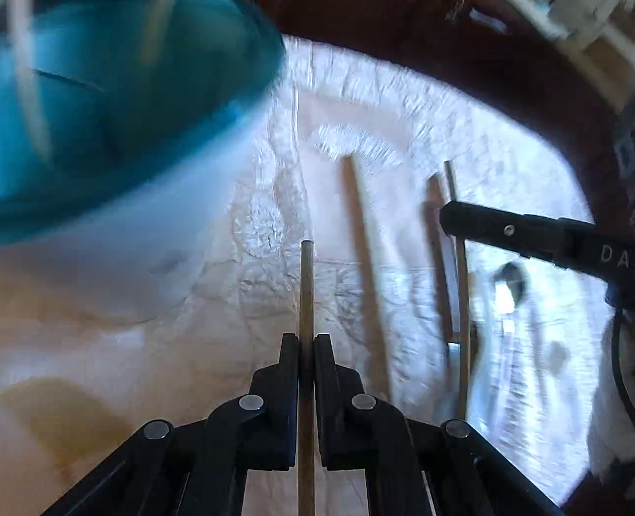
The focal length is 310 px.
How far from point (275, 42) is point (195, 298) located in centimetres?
12.3

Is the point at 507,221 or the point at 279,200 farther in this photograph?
the point at 279,200

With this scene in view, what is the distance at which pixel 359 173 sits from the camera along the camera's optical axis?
0.221 m

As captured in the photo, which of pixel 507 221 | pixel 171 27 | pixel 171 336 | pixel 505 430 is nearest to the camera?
pixel 171 27

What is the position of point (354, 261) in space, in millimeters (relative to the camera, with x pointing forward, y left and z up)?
(190, -23, -2)

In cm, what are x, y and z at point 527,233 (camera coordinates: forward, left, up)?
(9.0, -7.5, 0.9)

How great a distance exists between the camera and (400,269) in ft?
0.661

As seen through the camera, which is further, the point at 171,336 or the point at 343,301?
the point at 343,301

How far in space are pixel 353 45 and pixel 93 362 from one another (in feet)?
2.368

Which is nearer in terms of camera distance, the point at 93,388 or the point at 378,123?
the point at 93,388

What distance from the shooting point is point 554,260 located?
0.080 metres

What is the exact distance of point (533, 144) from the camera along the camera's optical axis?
1.069 feet

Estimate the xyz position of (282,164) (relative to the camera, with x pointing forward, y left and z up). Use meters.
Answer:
(0.201, 0.023, 0.064)

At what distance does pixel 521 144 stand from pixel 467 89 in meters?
0.573

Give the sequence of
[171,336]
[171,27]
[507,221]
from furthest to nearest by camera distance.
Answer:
[171,336] > [507,221] > [171,27]

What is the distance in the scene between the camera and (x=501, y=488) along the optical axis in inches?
1.80

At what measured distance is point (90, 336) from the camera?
11.7 cm

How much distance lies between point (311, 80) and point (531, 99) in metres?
0.874

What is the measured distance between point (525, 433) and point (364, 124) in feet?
0.953

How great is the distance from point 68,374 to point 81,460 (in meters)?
0.044

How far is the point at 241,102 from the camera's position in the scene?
0.062m

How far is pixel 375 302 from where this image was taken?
183 mm

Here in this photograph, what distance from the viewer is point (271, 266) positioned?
0.168 m
